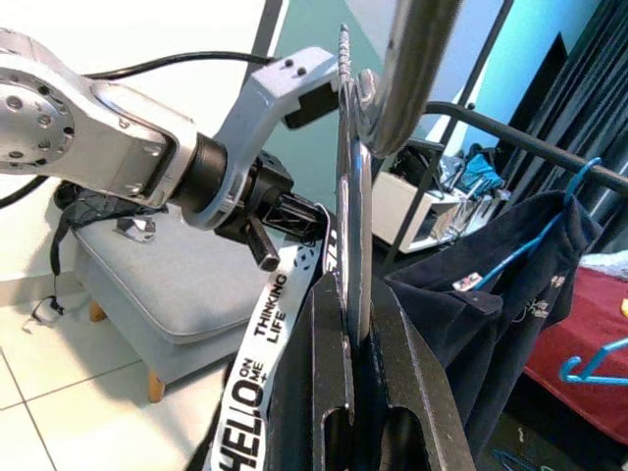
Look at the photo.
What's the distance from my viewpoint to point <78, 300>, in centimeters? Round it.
125
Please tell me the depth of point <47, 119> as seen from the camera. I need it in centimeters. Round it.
20
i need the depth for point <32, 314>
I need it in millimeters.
1146
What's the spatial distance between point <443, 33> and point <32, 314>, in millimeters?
1398
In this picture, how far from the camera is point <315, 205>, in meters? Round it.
0.30
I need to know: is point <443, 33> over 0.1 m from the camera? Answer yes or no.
No
